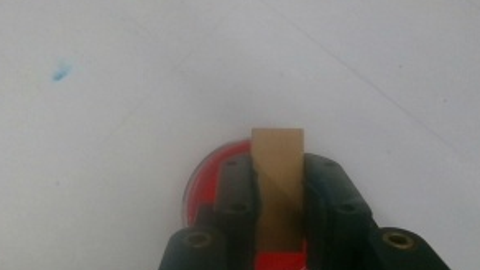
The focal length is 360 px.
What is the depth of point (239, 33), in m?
0.221
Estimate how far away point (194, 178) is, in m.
0.184
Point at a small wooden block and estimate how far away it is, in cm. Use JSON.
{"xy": [275, 144], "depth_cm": 9.8}
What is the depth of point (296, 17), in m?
0.229
